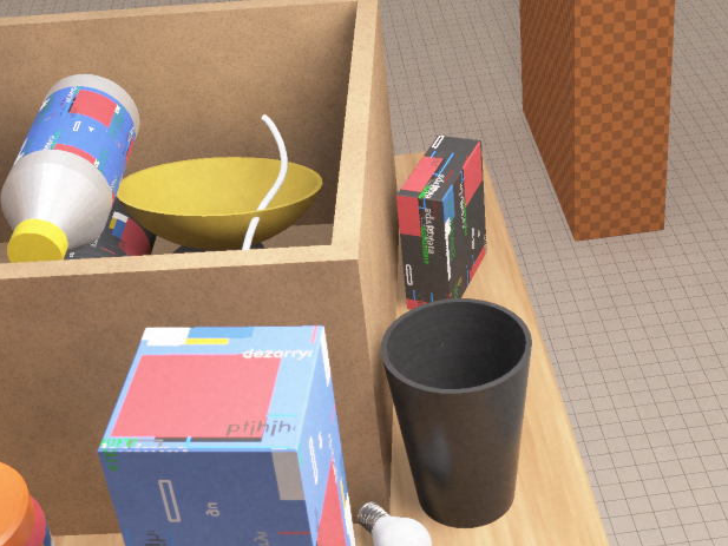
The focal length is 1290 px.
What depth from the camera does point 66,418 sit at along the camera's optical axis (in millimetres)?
645

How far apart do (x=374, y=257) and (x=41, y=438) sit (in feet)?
0.634

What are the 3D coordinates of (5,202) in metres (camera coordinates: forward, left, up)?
(0.729, 0.202, 0.040)

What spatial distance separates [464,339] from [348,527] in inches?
5.98

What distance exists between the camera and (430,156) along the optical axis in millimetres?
812

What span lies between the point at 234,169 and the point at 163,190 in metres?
0.050

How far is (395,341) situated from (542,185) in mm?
1617

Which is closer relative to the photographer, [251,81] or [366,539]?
[366,539]

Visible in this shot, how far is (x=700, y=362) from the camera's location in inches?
71.26

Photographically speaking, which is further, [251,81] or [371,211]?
[251,81]

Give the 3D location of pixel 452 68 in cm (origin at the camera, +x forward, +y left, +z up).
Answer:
(262.5, -18.1, 41.7)

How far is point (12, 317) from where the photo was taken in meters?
0.609

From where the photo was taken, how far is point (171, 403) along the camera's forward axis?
18.46 inches

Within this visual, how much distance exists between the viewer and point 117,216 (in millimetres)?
843

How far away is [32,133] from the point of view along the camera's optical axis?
75.8 centimetres

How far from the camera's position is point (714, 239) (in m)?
2.049
